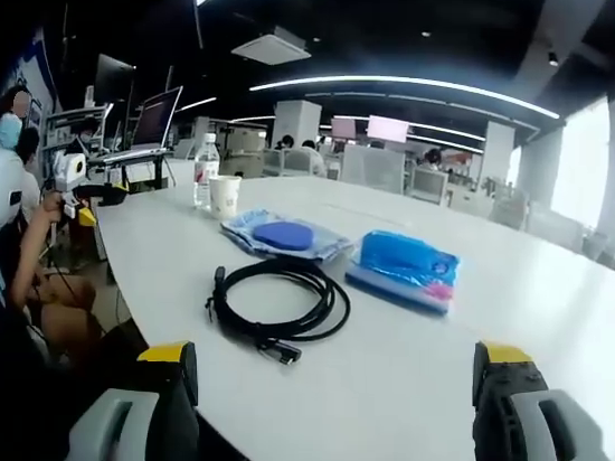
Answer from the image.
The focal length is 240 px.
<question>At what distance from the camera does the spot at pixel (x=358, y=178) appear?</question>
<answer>Close to 1634 mm.</answer>
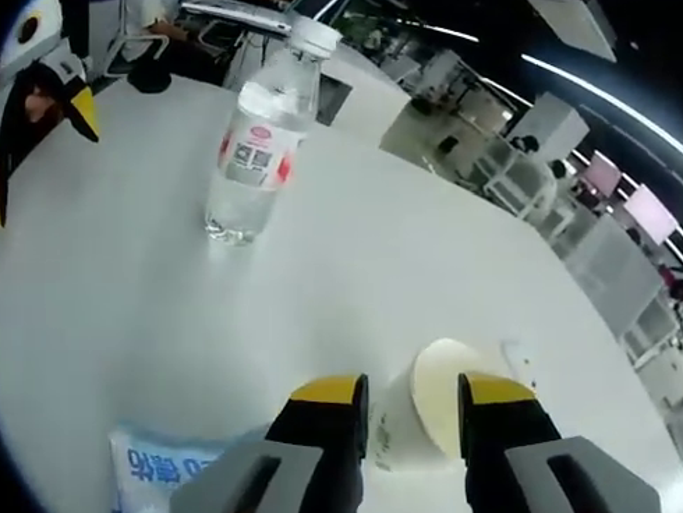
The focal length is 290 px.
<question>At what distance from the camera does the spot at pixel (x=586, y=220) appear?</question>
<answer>Close to 2007 mm.</answer>
